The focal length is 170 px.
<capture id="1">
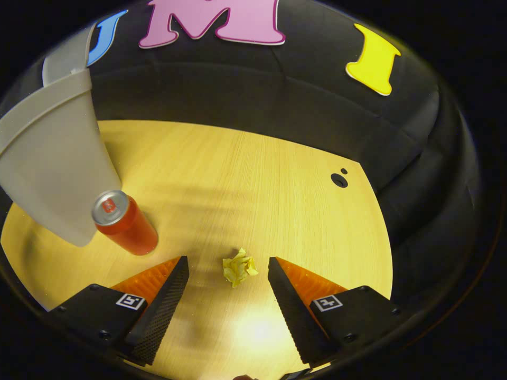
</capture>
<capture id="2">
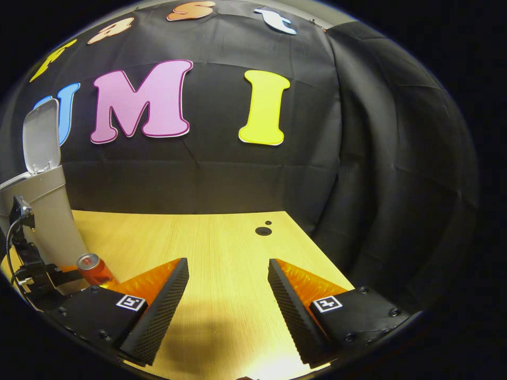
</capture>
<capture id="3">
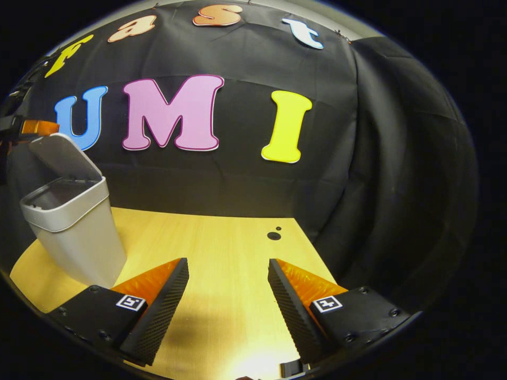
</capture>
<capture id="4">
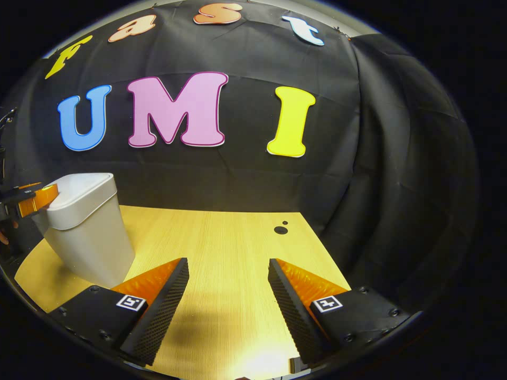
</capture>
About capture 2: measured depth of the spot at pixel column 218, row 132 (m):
0.47
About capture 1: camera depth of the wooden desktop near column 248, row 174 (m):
0.36
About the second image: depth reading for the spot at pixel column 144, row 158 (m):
0.43
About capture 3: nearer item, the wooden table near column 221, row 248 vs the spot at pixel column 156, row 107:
spot at pixel column 156, row 107
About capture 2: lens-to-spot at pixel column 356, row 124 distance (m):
0.55
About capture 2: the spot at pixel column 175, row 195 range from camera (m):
0.53
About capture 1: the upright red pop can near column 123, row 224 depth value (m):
0.14
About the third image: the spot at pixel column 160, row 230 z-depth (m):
0.53
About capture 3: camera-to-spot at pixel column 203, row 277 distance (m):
0.38
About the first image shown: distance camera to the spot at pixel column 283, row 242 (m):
0.27
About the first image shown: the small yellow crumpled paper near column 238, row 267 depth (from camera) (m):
0.21
